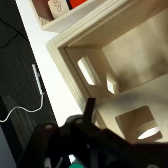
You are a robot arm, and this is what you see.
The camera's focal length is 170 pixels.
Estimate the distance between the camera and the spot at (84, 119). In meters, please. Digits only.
0.119
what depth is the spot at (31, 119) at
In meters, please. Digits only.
1.374
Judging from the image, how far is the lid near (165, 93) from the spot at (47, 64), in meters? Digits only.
0.247
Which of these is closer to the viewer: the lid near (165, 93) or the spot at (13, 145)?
lid near (165, 93)
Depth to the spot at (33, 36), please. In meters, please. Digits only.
0.342
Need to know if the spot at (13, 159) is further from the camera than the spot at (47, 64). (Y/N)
Y
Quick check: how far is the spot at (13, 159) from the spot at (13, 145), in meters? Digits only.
0.105
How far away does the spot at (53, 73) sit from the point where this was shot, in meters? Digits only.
0.340
